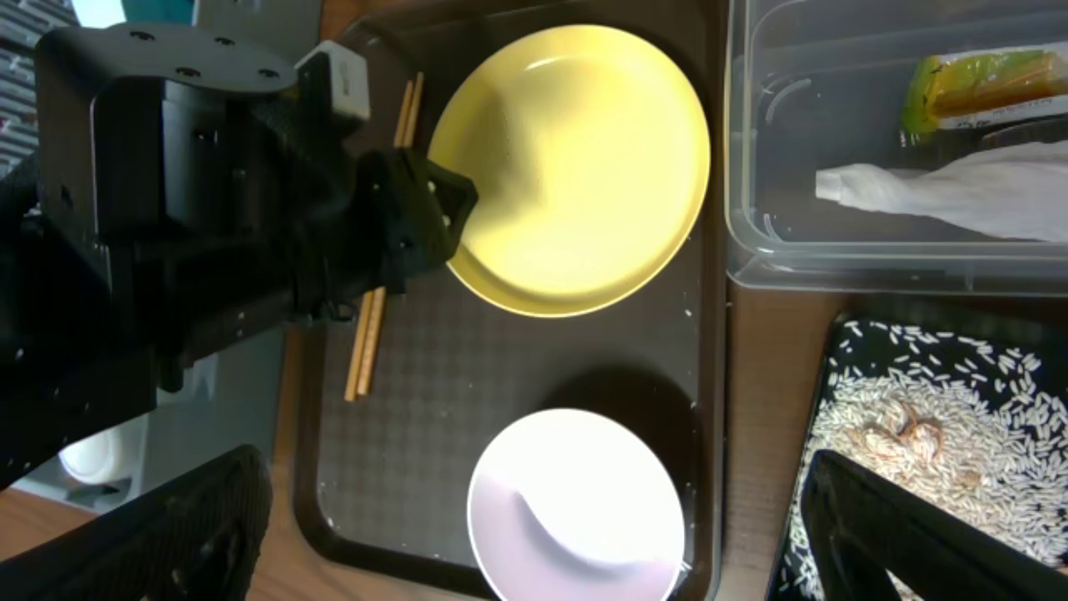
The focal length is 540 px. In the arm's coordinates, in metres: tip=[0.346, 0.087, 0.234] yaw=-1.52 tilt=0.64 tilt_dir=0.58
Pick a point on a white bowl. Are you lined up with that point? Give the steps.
White bowl: pixel (576, 528)
Spot straight below the gripper: (676, 403)
Offset right in the picture: about -0.059 m
Offset up in the picture: about -0.075 m
Picture right, in the arm's axes = (cos(yaw), sin(yaw)) = (cos(-1.52), sin(-1.52)) = (0.051, -0.999)
Picture up, in the arm's axes = (-sin(yaw), cos(yaw)) = (0.999, 0.051)
Move = offset right * picture right + offset up * picture up = -0.059 * (0.051, -0.999) + (-0.075) * (0.999, 0.051) = (-0.078, 0.055) m
Target = tip + move = (0.346, 0.087) + (-0.078, 0.055) = (0.268, 0.142) m
Distance to move = sqrt((-0.078)^2 + 0.055^2) = 0.095 m
Lined up (within 0.02 m)? 0.095 >= 0.02, so no
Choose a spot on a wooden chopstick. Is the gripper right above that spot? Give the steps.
Wooden chopstick: pixel (372, 308)
Spot straight below the gripper: (676, 403)
Offset right in the picture: about -0.210 m
Offset up in the picture: about 0.062 m
Picture right, in the arm's axes = (cos(yaw), sin(yaw)) = (cos(-1.52), sin(-1.52)) = (0.051, -0.999)
Picture up, in the arm's axes = (-sin(yaw), cos(yaw)) = (0.999, 0.051)
Move = offset right * picture right + offset up * picture up = -0.210 * (0.051, -0.999) + 0.062 * (0.999, 0.051) = (0.051, 0.213) m
Target = tip + move = (0.346, 0.087) + (0.051, 0.213) = (0.397, 0.300) m
Distance to move = sqrt(0.051^2 + 0.213^2) = 0.219 m
Lined up (within 0.02 m)? 0.219 >= 0.02, so no
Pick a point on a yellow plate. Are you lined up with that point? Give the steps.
Yellow plate: pixel (573, 131)
Spot straight below the gripper: (676, 403)
Offset right in the picture: about -0.060 m
Offset up in the picture: about 0.173 m
Picture right, in the arm's axes = (cos(yaw), sin(yaw)) = (cos(-1.52), sin(-1.52)) = (0.051, -0.999)
Picture up, in the arm's axes = (-sin(yaw), cos(yaw)) = (0.999, 0.051)
Move = offset right * picture right + offset up * picture up = -0.060 * (0.051, -0.999) + 0.173 * (0.999, 0.051) = (0.170, 0.069) m
Target = tip + move = (0.346, 0.087) + (0.170, 0.069) = (0.516, 0.156) m
Distance to move = sqrt(0.170^2 + 0.069^2) = 0.183 m
Lined up (within 0.02 m)? 0.183 >= 0.02, so no
